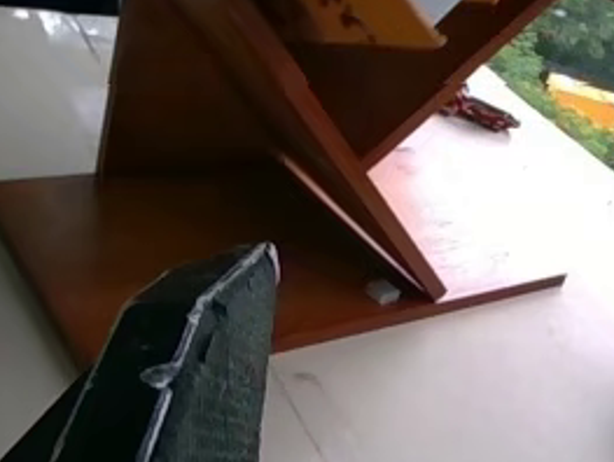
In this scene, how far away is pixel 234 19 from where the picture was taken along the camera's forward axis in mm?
327

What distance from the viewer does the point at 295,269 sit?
0.462 m

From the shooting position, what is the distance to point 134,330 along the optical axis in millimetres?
79

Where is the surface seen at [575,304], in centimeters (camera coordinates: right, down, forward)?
(15.4, 4.2, 51.9)

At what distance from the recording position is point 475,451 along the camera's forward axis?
1.288ft

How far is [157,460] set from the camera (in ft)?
0.223

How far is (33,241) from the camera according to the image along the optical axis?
0.427 m

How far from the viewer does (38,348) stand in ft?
1.264

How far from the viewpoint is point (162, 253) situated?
0.443 meters

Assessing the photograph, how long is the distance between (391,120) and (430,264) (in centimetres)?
14.8

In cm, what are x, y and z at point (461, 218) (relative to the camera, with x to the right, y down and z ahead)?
(9.8, -0.8, 57.8)

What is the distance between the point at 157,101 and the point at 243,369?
397mm

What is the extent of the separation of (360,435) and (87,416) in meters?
0.326

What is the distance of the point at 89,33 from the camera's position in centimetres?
69.0

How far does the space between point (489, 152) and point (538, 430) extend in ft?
1.050

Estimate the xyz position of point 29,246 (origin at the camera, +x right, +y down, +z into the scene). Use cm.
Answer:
(-12.1, 0.6, 42.5)

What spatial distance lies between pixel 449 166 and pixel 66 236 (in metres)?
0.306
